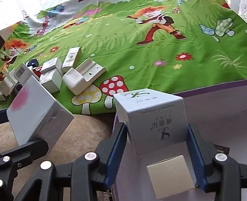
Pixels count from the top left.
Point [213, 20] and the white carton @ [154, 118]: which is further from the camera? -> point [213, 20]
Point [66, 76] and point [160, 119]: which is further from the camera? -> point [66, 76]
Point [168, 0] and point [119, 68]: which is further from the camera? -> point [168, 0]
Checking: how far is point [100, 65] from my camera right now? -> 34.2 cm
